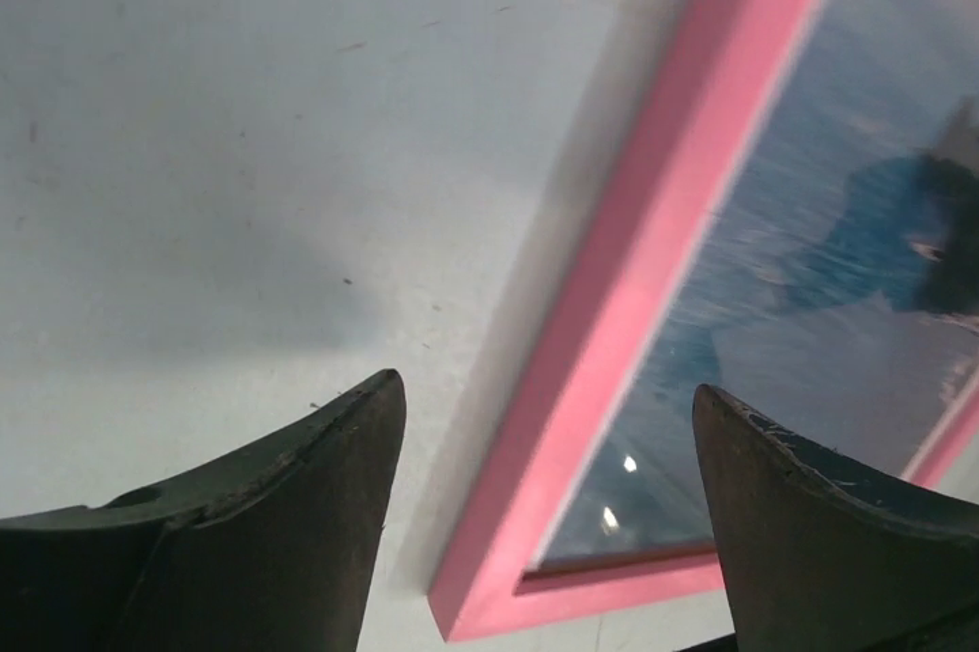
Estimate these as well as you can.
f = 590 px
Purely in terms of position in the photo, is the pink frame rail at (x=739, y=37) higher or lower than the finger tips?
higher
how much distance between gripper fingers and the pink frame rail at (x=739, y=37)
105 mm
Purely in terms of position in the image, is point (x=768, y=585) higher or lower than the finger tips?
lower
